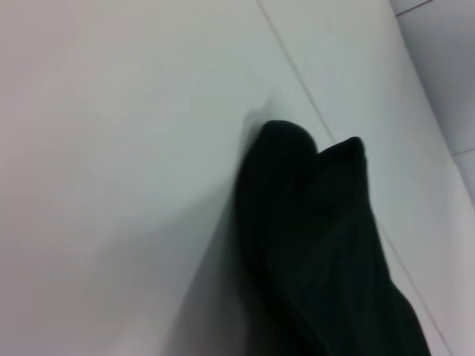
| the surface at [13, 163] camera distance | 16.0 cm |
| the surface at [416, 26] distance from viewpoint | 87.8 cm |
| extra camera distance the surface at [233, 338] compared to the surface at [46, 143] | 6.0 cm |
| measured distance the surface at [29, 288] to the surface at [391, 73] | 68.4 cm |
